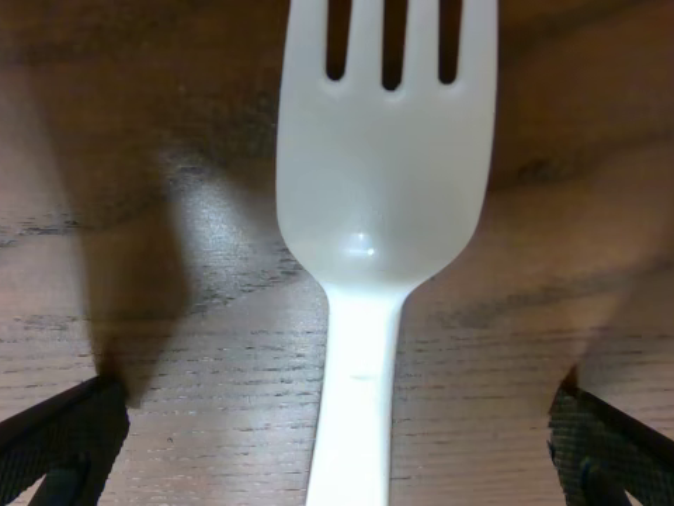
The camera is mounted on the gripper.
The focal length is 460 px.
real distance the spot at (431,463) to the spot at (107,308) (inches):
3
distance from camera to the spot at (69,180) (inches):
3
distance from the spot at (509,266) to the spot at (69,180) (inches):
3
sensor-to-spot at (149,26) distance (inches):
2
